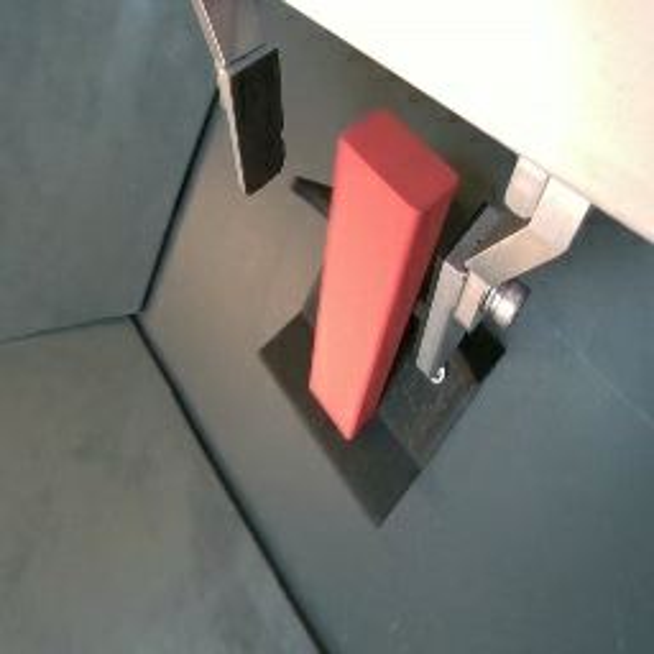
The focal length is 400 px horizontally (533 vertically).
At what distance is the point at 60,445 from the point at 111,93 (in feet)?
0.807

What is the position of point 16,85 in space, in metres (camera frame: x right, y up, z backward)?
(-0.246, 0.147, -0.321)

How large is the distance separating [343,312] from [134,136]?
0.827 feet

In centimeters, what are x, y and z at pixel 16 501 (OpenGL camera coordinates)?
(-27.4, -11.9, -35.7)

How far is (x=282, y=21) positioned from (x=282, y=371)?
19.6 cm

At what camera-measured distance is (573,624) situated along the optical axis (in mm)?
221

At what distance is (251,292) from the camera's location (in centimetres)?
33.3

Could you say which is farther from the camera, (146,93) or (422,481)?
(146,93)

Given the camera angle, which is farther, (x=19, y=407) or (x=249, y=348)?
(x=19, y=407)

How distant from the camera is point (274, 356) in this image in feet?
0.932

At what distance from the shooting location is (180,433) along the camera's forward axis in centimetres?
37.7

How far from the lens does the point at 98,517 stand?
35.0 cm

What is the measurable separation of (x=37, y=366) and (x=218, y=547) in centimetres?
24.1

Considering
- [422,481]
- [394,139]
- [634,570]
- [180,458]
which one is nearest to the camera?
[394,139]

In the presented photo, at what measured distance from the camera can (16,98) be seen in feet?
1.067

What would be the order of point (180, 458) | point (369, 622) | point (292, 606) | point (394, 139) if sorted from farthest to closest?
point (180, 458), point (292, 606), point (369, 622), point (394, 139)

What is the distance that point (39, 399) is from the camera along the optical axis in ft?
1.286

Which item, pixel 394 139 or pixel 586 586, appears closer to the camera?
pixel 394 139

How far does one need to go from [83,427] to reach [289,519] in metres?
0.215

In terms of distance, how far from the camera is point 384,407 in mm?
268

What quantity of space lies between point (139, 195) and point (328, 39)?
20.1 centimetres

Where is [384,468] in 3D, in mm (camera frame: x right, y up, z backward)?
(42, -68, -256)

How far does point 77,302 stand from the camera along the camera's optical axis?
0.406 meters
